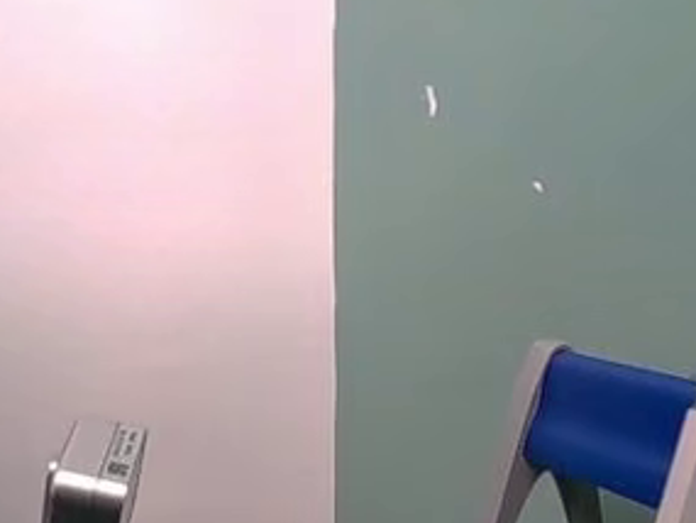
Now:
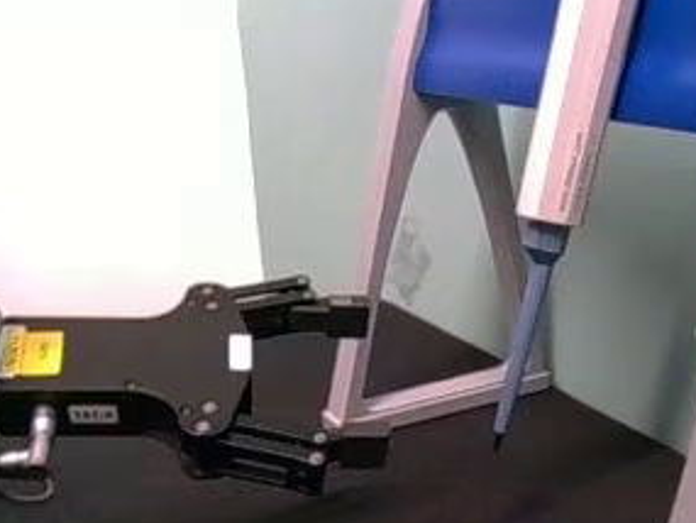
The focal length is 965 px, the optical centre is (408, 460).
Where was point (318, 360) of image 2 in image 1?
out of view
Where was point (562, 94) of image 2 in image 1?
[679, 519]
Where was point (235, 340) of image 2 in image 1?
out of view
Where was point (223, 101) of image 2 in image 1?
[316, 387]
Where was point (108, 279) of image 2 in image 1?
out of view
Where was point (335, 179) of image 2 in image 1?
[420, 475]
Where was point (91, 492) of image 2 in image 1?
out of view
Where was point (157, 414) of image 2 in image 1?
out of view
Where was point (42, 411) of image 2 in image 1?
out of view
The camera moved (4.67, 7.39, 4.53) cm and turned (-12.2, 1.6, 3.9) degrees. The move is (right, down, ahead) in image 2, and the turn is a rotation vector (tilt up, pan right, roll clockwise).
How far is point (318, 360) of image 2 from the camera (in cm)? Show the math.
Same point in image 1: out of view, so can't triangulate
Depth by eye ≈ 73.8 cm
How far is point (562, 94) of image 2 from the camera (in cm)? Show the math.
Same point in image 1: (679, 519)
Lens distortion: small
With the camera's turn undone = (679, 519) rotated by (12.2, -1.6, -3.9) degrees = (649, 295)
Parallax in y = 295 - 94 = 201 px
Pixels from centre = 295 - 460 = -165 px
Depth = (focal length * move down - pixels from centre * move ahead) / parallax = (965 * 7.39 - (-165) * 4.53) / 201 = (7131.35 - (-747.45)) / 201 = 7878.8 / 201 = 39.2 cm
